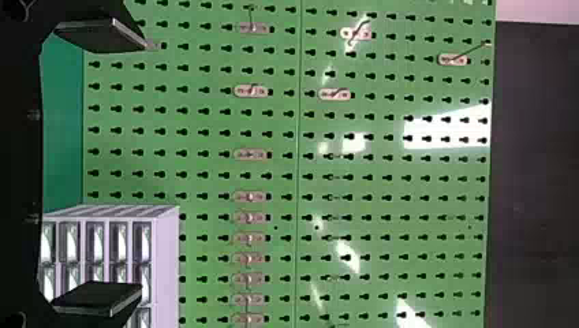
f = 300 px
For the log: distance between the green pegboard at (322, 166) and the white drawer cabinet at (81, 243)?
51.8 centimeters.
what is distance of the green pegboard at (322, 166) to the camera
72.0 centimeters.
